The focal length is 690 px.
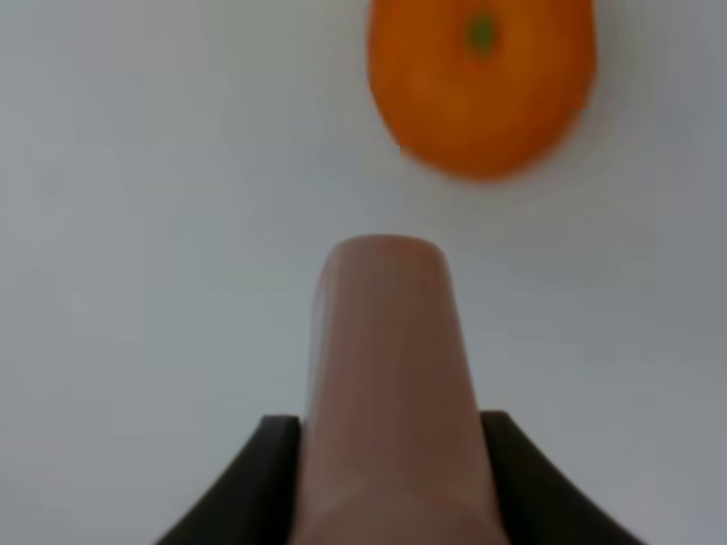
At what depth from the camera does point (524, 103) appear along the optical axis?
0.214 metres

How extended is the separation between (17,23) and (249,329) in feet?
0.463

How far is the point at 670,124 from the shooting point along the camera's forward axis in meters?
0.258

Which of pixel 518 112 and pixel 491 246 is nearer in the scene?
pixel 518 112

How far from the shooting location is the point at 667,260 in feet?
0.884

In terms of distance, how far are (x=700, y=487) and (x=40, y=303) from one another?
10.11 inches

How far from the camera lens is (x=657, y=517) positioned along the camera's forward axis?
93 millimetres

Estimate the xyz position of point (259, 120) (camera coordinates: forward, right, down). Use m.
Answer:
(0.262, -0.040, -0.058)

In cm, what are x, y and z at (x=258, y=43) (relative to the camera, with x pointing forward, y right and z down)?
(25.6, -4.0, -8.5)

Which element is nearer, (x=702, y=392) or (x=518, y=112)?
(x=518, y=112)

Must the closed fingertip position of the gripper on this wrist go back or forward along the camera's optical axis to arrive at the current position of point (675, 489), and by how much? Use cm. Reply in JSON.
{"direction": "back", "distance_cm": 3.1}

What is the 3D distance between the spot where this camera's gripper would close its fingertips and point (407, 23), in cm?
14.1

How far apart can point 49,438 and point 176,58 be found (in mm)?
165

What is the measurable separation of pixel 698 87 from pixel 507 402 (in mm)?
139

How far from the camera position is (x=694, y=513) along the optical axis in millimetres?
84

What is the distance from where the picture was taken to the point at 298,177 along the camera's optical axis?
0.266 metres

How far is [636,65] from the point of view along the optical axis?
0.833 ft

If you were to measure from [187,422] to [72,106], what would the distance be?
0.434 feet

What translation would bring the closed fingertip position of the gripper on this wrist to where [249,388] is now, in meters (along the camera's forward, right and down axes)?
(0.164, -0.050, 0.017)

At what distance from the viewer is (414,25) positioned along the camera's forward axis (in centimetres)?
21.1

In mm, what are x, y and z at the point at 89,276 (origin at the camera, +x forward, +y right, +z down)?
(276, -110, 1)

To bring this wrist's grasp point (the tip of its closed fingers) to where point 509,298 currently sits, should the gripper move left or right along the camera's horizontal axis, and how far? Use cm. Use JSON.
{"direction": "right", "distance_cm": 5.4}

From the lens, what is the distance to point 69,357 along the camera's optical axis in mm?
284

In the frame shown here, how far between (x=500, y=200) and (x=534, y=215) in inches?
0.57
